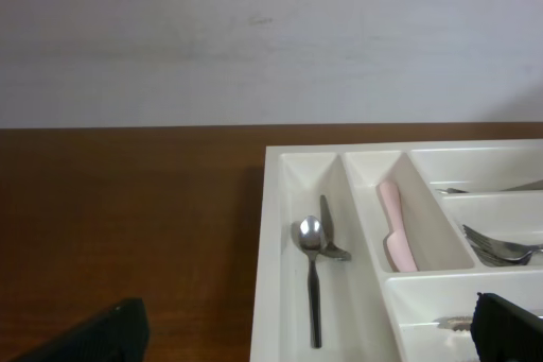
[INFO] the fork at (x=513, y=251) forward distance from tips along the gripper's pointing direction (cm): 20.7
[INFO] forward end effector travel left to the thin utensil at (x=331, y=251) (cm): 20.9
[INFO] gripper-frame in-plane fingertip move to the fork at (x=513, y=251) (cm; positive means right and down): (19.9, 12.8)
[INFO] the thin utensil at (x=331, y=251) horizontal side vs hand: right
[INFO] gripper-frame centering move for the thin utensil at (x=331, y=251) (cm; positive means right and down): (1.9, 13.0)
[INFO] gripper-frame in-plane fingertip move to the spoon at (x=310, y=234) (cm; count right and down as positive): (-0.2, 11.3)
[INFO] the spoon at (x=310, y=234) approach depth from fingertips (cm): 21.3
